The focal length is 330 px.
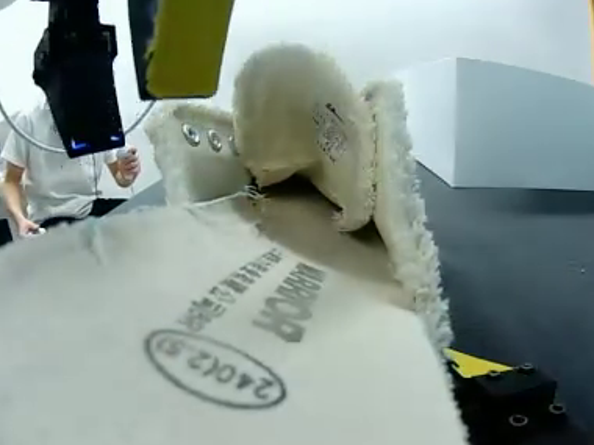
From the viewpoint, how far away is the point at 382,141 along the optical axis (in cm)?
10.3

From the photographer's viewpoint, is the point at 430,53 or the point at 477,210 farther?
the point at 430,53

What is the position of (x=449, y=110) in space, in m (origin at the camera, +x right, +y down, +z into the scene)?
(0.162, -0.124, 0.313)

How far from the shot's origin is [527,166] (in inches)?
12.02

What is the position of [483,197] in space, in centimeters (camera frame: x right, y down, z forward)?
(18.7, -2.7, 29.2)

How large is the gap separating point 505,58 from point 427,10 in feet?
1.30

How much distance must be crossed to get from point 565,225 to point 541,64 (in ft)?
4.56

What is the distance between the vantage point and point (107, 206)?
1184mm

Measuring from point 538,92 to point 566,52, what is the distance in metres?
1.37

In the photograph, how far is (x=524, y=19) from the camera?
0.97 metres

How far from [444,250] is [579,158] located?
28.8 cm

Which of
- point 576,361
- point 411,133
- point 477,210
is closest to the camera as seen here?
point 576,361

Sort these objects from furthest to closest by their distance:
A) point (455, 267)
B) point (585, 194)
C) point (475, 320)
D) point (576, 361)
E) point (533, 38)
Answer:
point (533, 38), point (585, 194), point (455, 267), point (475, 320), point (576, 361)

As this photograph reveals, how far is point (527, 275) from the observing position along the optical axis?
0.518 ft

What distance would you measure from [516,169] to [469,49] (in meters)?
1.13

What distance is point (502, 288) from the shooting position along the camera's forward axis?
151mm

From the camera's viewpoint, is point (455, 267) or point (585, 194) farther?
point (585, 194)

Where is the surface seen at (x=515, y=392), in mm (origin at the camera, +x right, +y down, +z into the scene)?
(50, 39, 56)

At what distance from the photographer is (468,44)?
3.572 feet

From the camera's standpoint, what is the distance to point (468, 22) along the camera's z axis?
1.05 meters

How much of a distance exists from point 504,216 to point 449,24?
1247mm

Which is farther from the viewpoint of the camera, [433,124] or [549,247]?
[433,124]

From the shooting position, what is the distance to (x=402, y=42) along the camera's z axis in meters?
1.15
